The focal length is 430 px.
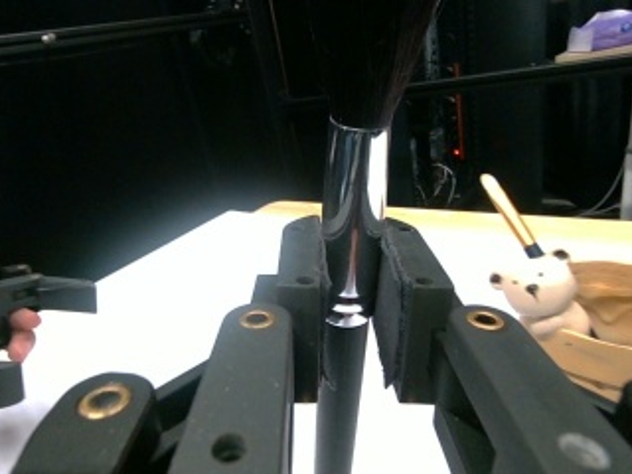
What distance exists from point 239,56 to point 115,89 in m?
0.497

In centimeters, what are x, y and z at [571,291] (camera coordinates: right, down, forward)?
(10.3, 2.2, 17.3)

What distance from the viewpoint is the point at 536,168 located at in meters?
1.574

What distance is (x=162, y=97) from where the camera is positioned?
51.90 inches

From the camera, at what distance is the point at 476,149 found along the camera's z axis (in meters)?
1.887

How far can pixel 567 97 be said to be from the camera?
58.71 inches

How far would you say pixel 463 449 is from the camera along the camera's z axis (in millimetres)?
67

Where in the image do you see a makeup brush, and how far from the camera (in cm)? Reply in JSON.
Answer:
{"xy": [352, 228], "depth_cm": 9.3}

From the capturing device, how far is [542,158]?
60.95 inches

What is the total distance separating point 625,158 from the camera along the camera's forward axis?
1.401 meters

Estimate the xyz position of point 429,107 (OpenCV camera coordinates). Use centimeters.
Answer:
(50.0, -57.1, 189.7)

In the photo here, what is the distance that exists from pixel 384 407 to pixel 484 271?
0.170m

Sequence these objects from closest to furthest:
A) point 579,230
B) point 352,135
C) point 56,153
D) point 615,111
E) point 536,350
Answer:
point 536,350
point 352,135
point 579,230
point 56,153
point 615,111

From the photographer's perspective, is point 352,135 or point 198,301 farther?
point 198,301

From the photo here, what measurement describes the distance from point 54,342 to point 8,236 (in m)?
0.741

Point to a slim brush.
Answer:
(510, 212)

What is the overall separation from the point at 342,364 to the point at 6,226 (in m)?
1.149

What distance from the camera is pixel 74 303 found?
0.307 meters

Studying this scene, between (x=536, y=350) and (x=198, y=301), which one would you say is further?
(x=198, y=301)
